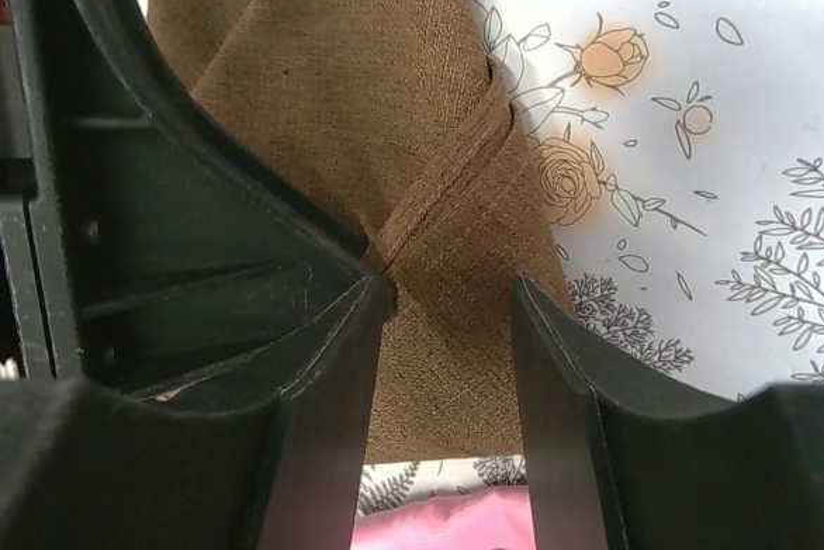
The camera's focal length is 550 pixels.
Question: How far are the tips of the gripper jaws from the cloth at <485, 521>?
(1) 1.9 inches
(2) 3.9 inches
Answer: 2

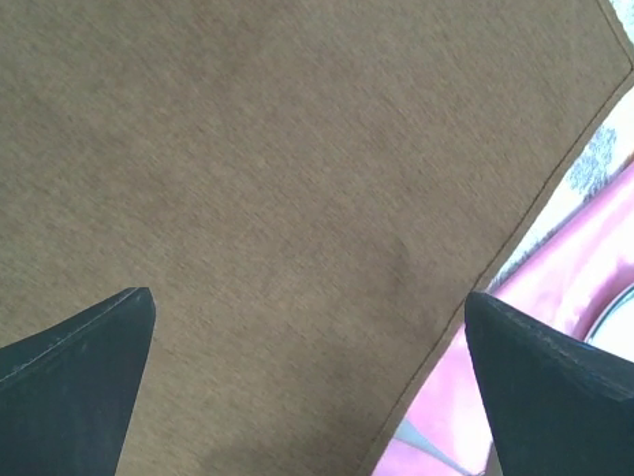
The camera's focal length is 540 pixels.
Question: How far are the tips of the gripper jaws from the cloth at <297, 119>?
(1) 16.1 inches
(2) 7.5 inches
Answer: 2

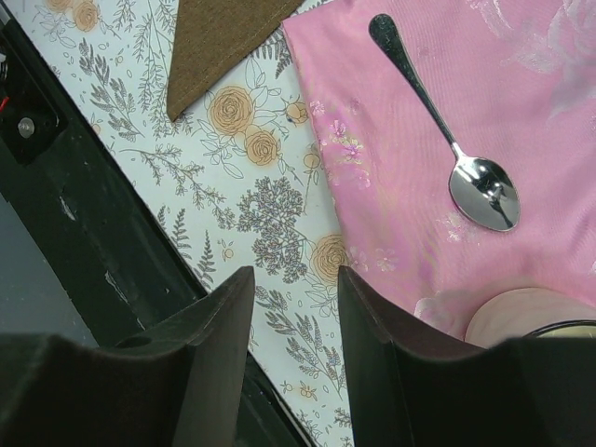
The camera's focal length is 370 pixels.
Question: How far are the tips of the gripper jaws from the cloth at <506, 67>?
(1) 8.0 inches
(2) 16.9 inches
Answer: 1

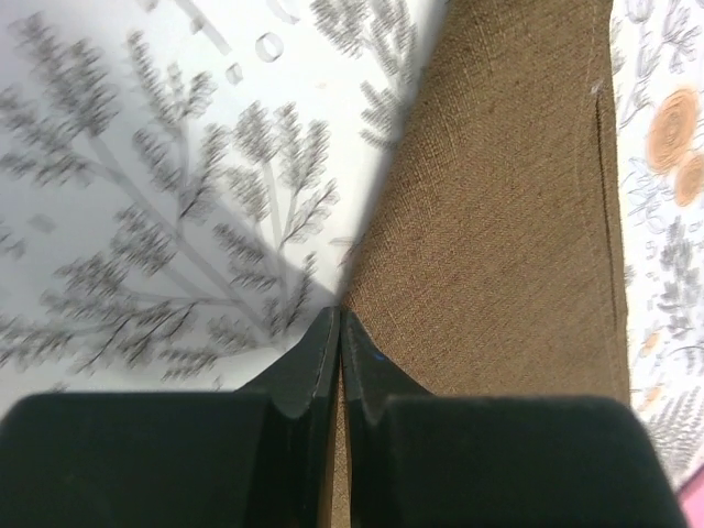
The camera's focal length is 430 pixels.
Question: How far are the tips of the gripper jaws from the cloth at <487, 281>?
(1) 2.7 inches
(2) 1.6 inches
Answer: 1

